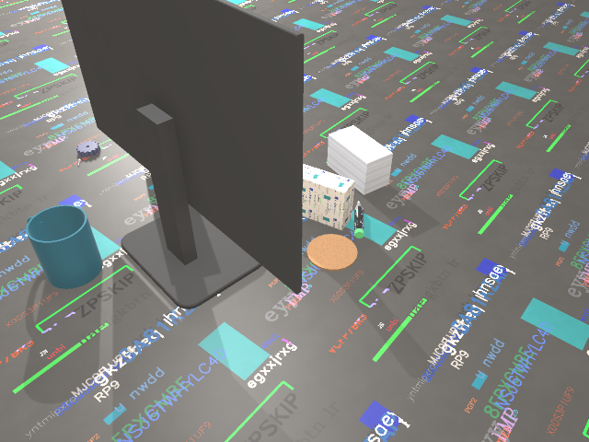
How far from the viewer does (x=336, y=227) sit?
0.972 metres

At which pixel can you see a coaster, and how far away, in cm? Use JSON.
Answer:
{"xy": [331, 252], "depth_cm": 92.1}

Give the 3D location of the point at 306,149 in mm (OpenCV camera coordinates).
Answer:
(28, -158, 1171)

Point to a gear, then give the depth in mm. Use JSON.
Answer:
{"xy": [88, 148], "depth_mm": 1150}

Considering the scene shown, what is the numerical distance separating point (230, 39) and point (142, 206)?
1.822ft

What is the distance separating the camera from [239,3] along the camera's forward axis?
1.868 metres

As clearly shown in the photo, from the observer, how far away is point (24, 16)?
1764mm

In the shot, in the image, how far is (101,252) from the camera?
36.57 inches

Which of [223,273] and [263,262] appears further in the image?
[223,273]

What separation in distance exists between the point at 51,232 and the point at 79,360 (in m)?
0.235

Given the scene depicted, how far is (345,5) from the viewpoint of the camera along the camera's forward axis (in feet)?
6.103

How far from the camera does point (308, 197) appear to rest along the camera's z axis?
0.963 metres

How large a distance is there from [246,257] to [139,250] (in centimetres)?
18.6

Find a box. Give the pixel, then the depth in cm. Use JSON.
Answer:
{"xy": [359, 158], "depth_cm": 101.4}

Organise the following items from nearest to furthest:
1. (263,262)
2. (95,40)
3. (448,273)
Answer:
(263,262) < (95,40) < (448,273)

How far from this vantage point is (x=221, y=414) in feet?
2.294

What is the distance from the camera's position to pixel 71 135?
1.213 m

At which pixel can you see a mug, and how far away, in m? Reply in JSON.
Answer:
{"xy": [68, 253], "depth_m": 0.822}

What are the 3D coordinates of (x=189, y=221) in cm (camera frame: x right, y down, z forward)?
(-16.7, 0.1, 84.6)

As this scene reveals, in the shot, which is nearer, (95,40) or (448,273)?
(95,40)

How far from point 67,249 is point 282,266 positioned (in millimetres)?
358
